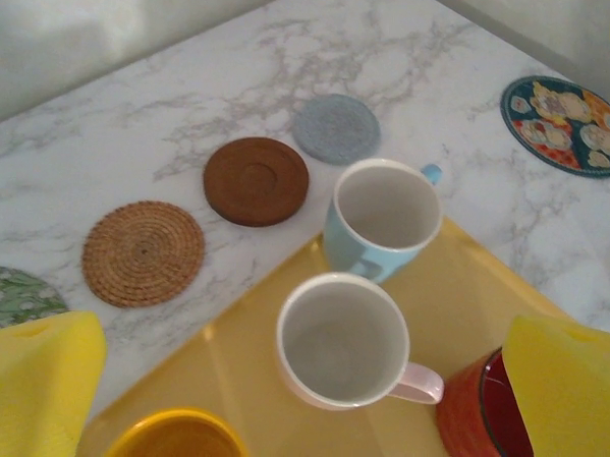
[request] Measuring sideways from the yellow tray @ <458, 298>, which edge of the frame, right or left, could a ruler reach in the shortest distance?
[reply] Right
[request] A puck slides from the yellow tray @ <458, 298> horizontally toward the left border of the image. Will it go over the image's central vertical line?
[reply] Yes
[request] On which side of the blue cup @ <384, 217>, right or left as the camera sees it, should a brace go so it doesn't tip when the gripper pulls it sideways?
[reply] Left
